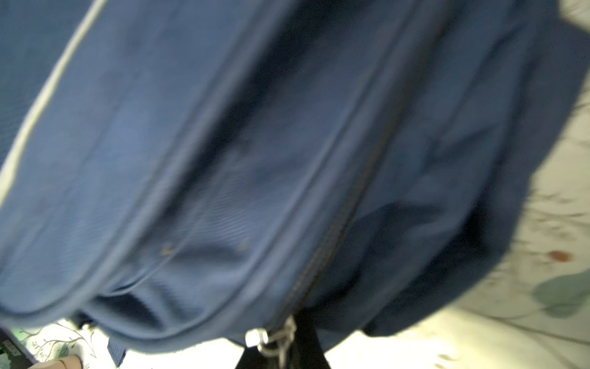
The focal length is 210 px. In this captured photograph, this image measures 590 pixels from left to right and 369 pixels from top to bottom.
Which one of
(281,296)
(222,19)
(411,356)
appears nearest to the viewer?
(222,19)

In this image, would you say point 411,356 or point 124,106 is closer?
point 124,106

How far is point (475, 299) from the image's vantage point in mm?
118

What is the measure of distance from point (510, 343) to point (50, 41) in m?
0.231

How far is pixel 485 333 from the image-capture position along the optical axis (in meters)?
0.115

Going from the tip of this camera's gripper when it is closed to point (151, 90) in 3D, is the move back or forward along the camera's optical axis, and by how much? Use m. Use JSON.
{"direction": "back", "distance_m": 0.044}

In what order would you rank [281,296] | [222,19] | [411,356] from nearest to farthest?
[222,19], [281,296], [411,356]

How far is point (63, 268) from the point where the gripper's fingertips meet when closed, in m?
0.076

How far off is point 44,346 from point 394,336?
42.5cm

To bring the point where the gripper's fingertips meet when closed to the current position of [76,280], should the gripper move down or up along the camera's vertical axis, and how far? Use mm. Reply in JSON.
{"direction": "up", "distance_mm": 24}

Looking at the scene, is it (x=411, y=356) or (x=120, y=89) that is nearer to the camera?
(x=120, y=89)

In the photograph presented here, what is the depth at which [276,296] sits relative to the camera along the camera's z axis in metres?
0.069

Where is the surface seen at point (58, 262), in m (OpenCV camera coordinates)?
(-0.064, 0.022, 0.059)

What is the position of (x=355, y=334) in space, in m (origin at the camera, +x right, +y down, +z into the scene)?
(0.047, 0.097, 0.138)

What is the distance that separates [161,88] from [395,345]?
0.174 m

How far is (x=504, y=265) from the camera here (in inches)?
4.51

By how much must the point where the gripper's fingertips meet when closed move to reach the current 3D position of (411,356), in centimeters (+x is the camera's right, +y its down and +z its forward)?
(7.9, 5.1, 3.2)

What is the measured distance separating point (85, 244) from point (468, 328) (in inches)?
7.16

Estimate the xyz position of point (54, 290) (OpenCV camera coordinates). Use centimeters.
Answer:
(-6.7, 3.0, 6.0)

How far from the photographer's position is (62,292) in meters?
0.060

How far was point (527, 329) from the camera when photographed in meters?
0.109

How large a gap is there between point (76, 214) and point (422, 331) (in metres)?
0.175

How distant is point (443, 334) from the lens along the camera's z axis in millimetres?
122

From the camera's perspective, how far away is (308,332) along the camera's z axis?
0.214ft

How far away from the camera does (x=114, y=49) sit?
0.053 metres

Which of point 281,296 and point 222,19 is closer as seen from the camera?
point 222,19
